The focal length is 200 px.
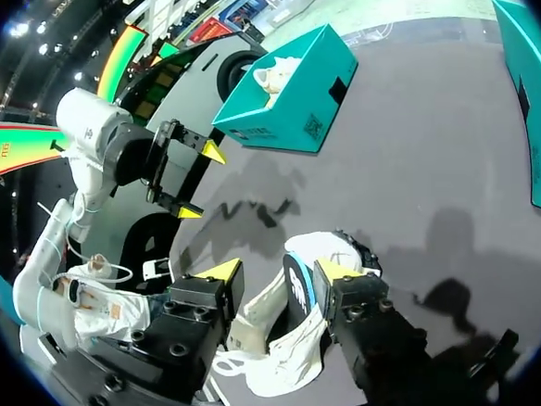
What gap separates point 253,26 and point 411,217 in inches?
284.94

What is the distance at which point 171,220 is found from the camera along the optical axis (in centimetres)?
243.9

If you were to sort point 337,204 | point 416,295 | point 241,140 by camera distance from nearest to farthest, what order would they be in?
point 416,295 → point 337,204 → point 241,140

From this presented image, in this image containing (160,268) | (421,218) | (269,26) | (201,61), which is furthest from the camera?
(269,26)

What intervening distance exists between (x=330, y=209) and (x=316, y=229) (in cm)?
4.1

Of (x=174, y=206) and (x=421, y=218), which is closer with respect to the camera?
(x=421, y=218)

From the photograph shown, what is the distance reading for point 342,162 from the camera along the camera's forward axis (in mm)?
324

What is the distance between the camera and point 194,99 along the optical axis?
7.023 ft

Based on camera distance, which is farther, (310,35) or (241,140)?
(241,140)

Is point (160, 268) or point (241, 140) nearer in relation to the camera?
point (241, 140)

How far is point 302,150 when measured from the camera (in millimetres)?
414

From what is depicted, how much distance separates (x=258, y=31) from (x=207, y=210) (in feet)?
22.400

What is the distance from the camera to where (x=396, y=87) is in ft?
0.898

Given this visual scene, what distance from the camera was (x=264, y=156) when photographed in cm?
53.1

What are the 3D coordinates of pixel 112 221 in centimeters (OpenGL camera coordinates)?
(-205.7, -27.5, -194.5)

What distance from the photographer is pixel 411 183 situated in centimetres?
21.7

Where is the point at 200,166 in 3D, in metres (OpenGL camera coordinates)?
(-0.952, 0.486, -2.521)

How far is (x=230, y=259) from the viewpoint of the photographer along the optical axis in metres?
0.467

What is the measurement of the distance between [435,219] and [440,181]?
0.052m

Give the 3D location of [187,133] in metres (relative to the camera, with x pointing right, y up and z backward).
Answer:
(-0.116, 0.095, -0.244)

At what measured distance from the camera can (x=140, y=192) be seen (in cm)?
210.7

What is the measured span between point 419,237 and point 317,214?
6.87 inches

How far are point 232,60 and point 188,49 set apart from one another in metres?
0.654
